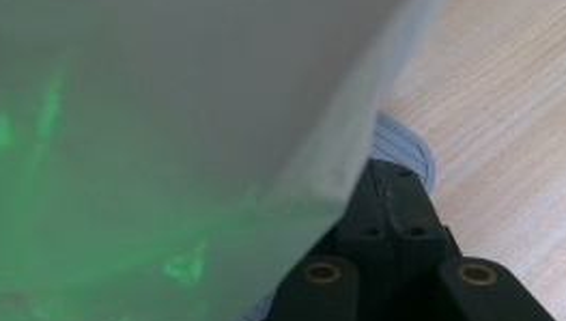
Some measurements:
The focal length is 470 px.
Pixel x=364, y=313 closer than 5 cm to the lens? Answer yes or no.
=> No.
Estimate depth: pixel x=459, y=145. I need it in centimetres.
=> 13 cm.
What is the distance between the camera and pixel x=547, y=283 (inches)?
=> 4 in.
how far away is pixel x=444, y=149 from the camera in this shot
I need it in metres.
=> 0.13 m.
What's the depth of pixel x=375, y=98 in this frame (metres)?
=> 0.13 m.
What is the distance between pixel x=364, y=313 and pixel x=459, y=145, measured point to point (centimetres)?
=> 7 cm.
